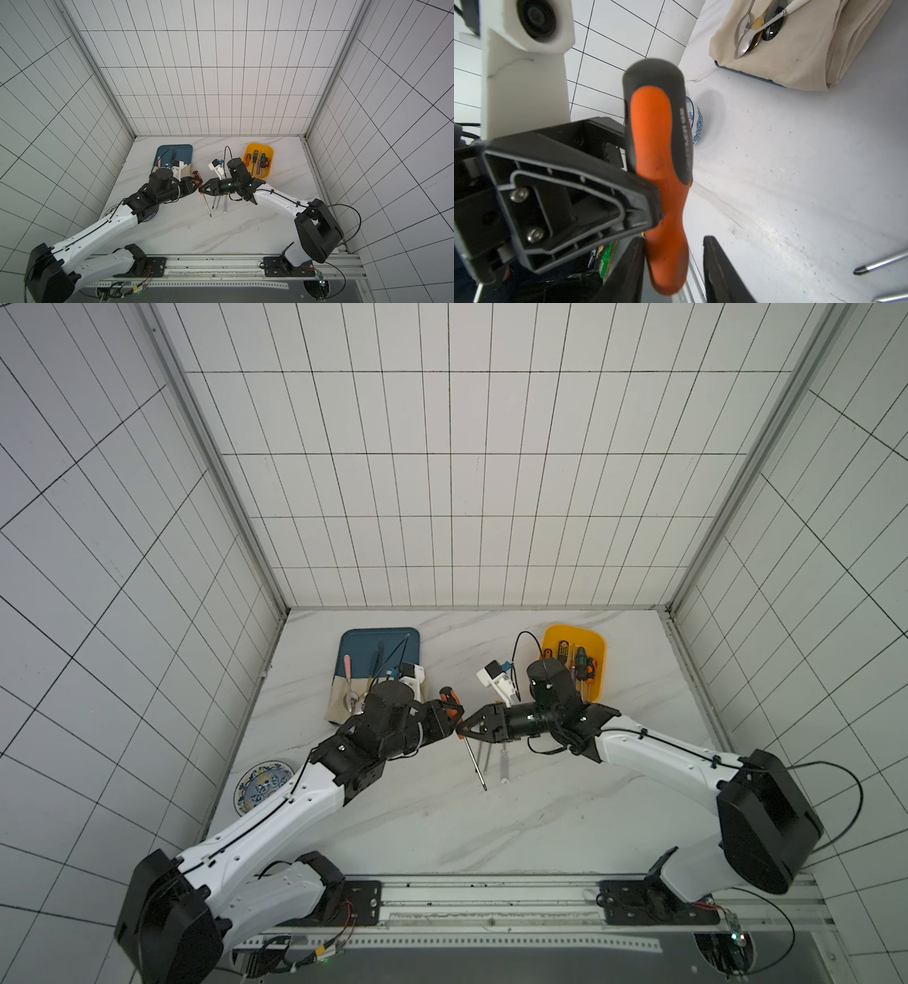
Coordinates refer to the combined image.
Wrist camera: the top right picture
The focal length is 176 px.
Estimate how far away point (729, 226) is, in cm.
28.8
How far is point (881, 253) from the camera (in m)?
0.15
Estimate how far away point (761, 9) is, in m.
0.31
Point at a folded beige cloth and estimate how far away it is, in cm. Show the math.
Location: (804, 42)
Edge pixels: (804, 5), (804, 89)
Span in pixels = 89 - 5 = 84 px
Physical span ≈ 11.2 cm
Depth = focal length * physical span / span in pixels = 176 * 11.2 / 84 = 23.5 cm
